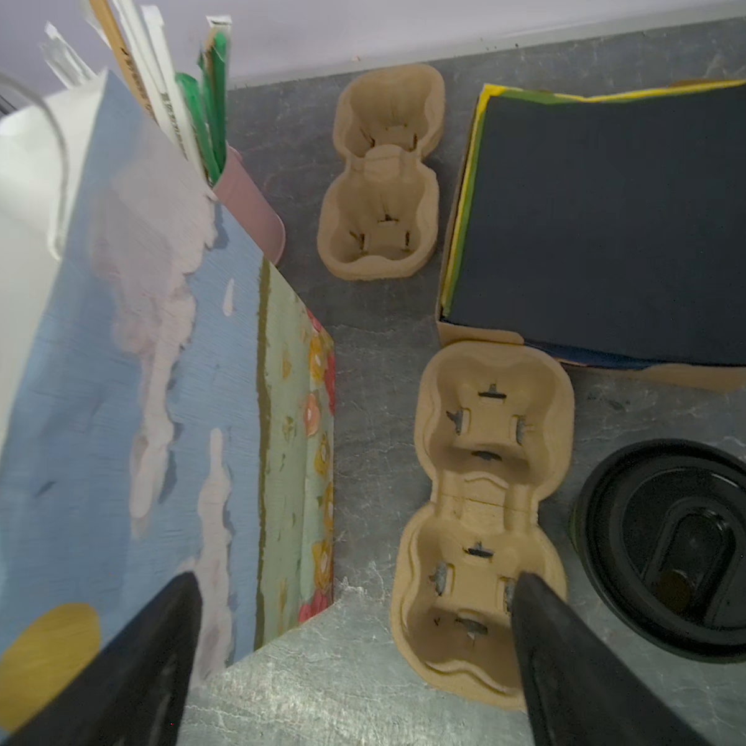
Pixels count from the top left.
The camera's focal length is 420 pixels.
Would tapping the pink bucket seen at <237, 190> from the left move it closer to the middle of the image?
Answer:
Yes.
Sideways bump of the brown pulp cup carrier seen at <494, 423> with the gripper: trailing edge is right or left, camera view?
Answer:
Left.
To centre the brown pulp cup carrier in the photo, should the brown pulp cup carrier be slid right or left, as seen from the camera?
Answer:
Left.
